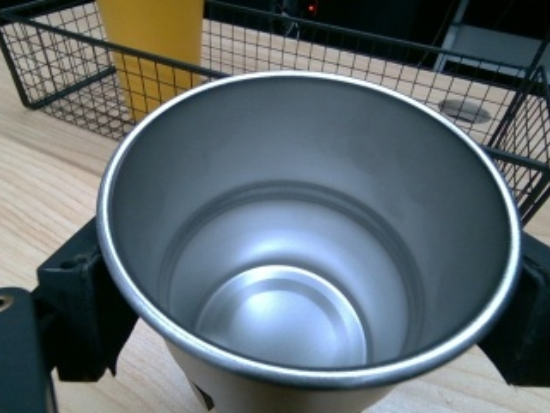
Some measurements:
Q: Camera-to-spot at pixel <413, 121> range (mm)? Digits only.
A: 88
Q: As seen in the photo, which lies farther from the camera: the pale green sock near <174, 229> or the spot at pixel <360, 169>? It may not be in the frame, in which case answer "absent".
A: absent
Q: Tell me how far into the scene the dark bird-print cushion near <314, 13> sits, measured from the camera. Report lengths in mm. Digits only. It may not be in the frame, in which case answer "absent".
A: absent
Q: Where in the image do you see a steel-lined cup, and how far from the camera (in mm)? It may not be in the frame, in which case answer "absent".
A: <308, 233>, 122 mm
